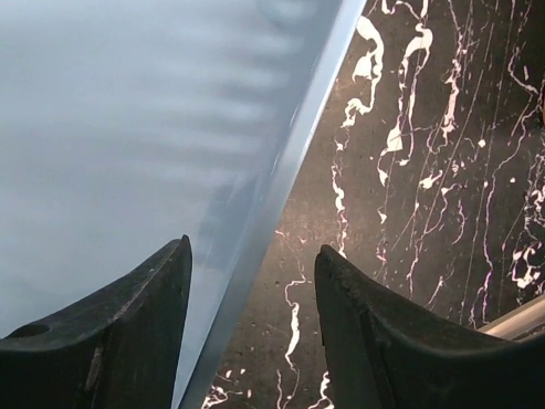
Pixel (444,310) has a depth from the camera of 39.8 cm.
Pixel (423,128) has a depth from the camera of 34.1 cm.
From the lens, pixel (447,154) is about 35.3 cm away.
